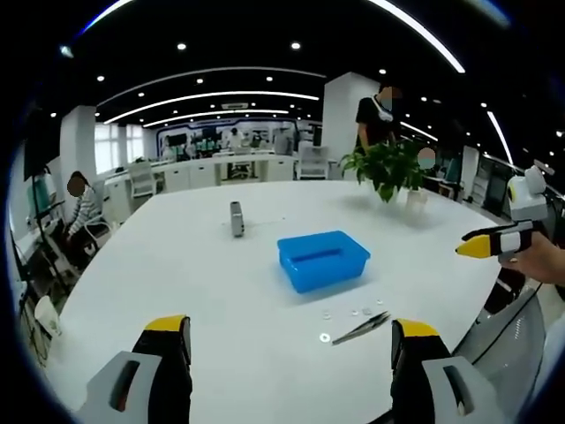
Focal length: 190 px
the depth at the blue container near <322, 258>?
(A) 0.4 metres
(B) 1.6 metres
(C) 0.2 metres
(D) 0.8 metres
A
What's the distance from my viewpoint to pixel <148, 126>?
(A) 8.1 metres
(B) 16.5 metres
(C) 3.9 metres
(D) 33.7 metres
C
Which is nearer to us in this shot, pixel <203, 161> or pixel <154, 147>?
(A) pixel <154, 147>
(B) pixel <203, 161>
B
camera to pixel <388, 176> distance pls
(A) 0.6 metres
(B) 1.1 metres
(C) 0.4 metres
A
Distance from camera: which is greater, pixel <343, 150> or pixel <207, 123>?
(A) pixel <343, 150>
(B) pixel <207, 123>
B
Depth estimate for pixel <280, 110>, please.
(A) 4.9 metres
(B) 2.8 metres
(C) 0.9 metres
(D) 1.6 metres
A
